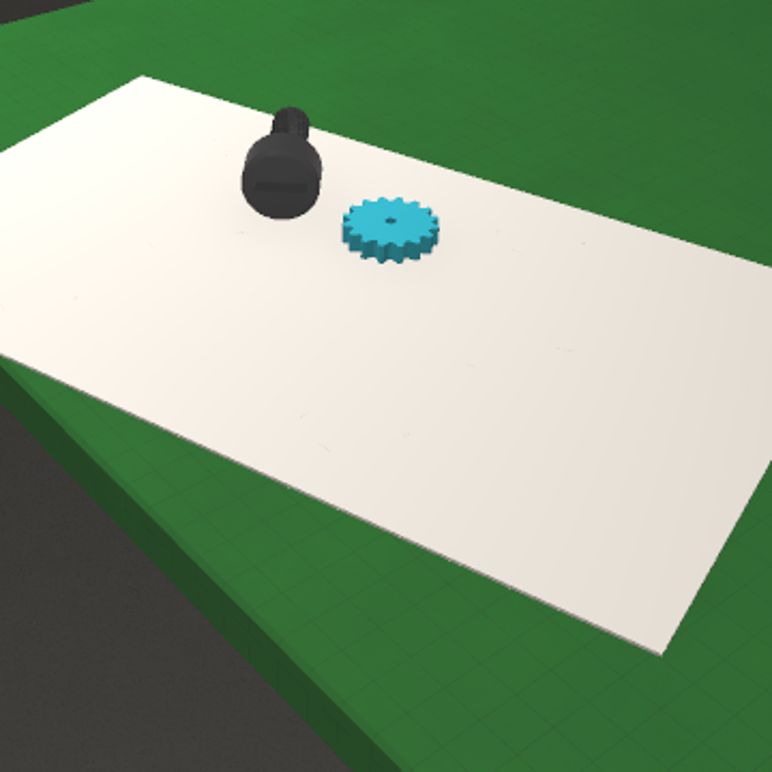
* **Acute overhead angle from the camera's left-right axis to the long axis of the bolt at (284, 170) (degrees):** 89
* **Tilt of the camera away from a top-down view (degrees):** 52
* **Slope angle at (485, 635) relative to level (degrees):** 0
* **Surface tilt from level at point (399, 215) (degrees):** 1
